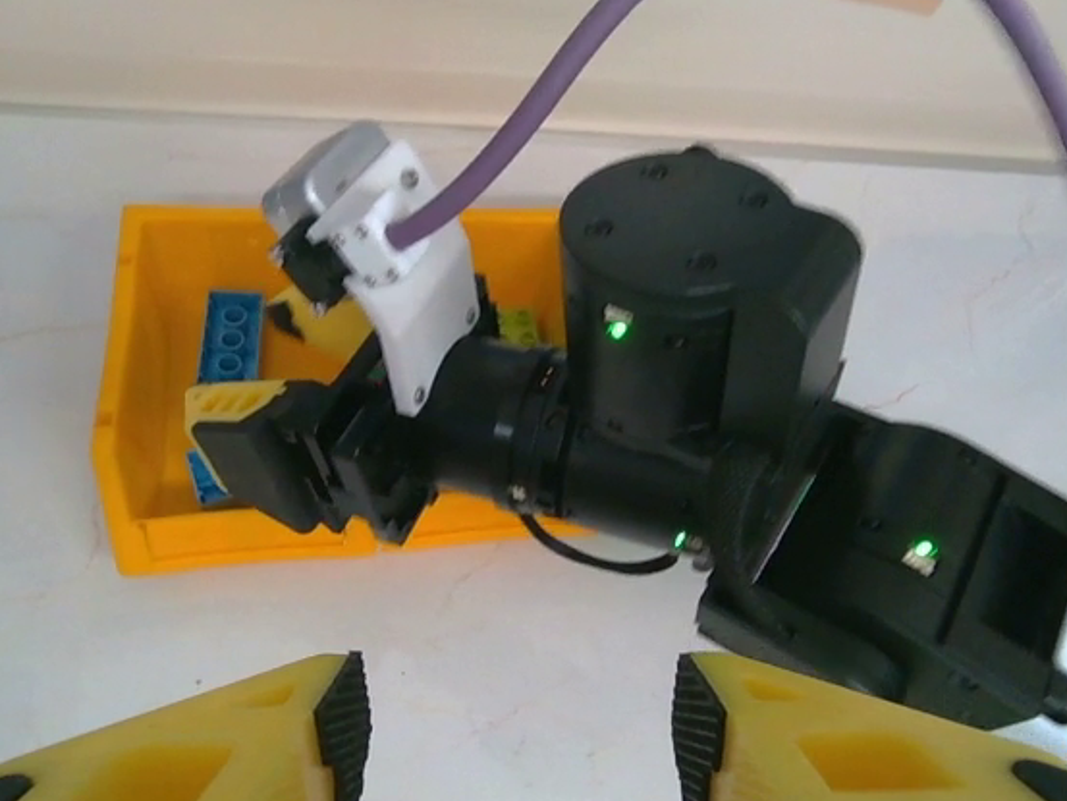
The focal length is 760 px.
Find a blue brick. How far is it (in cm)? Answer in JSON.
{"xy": [232, 313], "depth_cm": 43.1}
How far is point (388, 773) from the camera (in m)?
0.354
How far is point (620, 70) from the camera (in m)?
0.559
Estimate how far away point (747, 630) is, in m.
0.202
